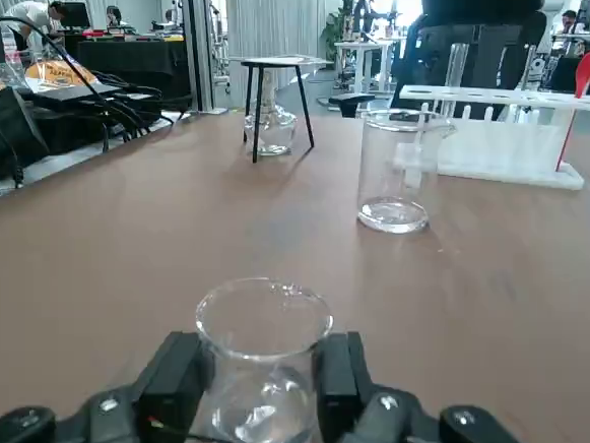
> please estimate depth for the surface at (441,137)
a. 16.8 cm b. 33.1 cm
b
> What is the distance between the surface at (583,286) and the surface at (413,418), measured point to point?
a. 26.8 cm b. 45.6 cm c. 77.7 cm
a
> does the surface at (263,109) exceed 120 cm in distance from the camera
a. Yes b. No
b
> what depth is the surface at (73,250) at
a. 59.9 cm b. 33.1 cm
b
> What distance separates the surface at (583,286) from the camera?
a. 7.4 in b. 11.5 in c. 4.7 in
b
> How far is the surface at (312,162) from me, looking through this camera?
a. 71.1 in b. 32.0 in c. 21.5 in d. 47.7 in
c
